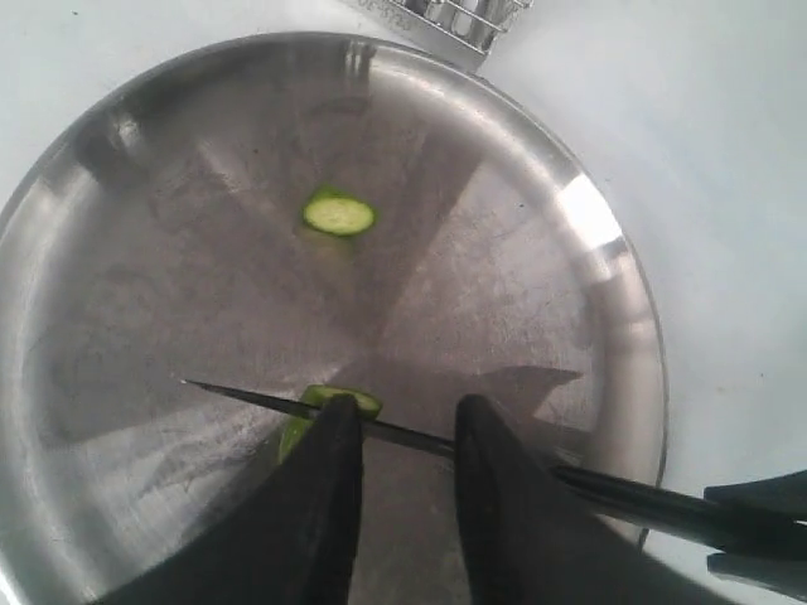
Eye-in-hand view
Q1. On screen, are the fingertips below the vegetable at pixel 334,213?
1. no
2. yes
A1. 2.

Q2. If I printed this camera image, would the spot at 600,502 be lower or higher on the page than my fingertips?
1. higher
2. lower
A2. 2.

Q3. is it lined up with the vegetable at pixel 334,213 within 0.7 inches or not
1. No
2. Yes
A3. 1.

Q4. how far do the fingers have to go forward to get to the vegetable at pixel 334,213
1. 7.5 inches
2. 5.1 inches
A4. 2.

